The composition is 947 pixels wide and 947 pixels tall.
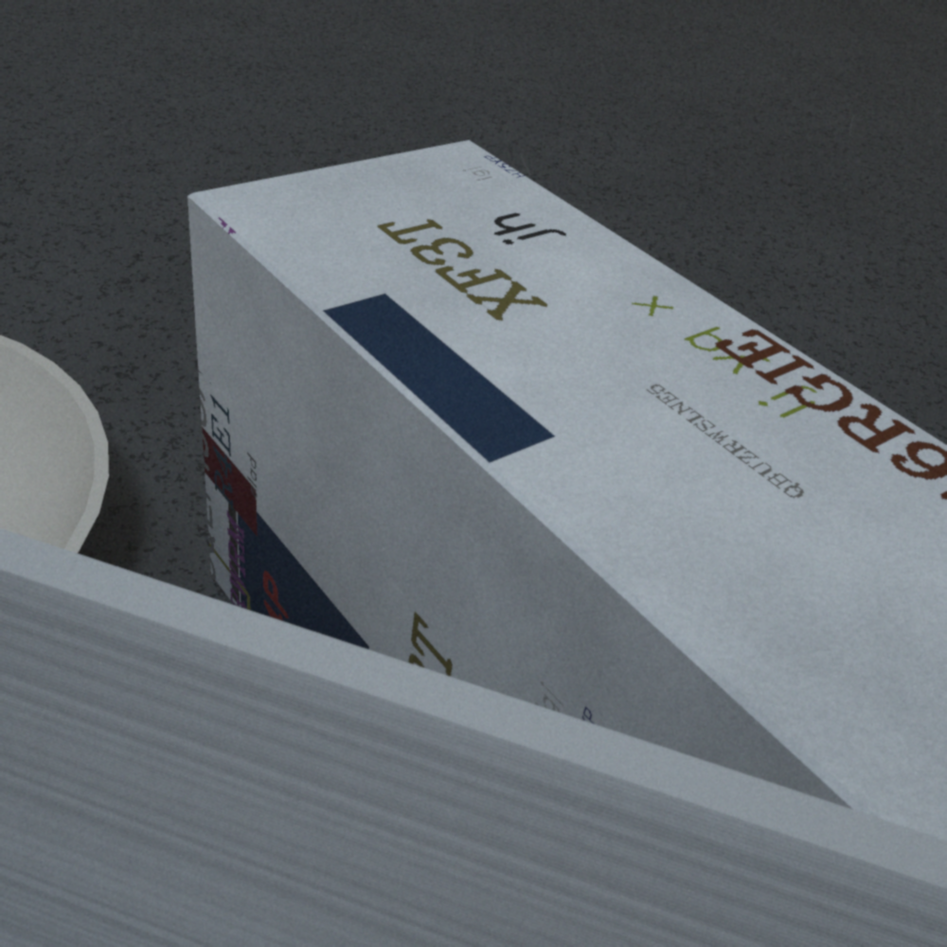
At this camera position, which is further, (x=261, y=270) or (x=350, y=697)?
(x=261, y=270)

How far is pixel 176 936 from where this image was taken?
13.3 cm

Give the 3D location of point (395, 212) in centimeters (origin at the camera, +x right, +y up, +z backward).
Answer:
(-1.5, 5.0, -20.0)

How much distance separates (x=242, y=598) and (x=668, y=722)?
141 millimetres

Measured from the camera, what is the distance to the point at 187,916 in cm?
12.8

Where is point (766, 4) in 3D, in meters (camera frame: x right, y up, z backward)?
(0.205, 0.328, -0.735)

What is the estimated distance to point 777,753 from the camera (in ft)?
0.380

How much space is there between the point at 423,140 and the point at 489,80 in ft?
0.307

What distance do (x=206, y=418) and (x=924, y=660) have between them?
0.155m

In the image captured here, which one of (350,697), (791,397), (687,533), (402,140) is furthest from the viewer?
(402,140)

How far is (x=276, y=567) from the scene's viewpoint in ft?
0.731

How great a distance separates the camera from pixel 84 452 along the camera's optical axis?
0.796ft

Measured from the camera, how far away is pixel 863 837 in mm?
86

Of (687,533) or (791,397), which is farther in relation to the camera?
(791,397)

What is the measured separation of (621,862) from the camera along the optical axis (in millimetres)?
94

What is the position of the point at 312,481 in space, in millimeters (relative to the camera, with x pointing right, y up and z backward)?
(-30, -1, -193)

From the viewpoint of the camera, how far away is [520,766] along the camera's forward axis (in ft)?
0.296

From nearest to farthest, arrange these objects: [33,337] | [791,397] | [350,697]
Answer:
[350,697], [791,397], [33,337]

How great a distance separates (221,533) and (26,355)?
7.0 cm

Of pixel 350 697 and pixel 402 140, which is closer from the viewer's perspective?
pixel 350 697

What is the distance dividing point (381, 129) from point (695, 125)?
0.166 meters

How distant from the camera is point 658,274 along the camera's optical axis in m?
0.193

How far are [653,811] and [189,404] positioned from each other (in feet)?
0.823
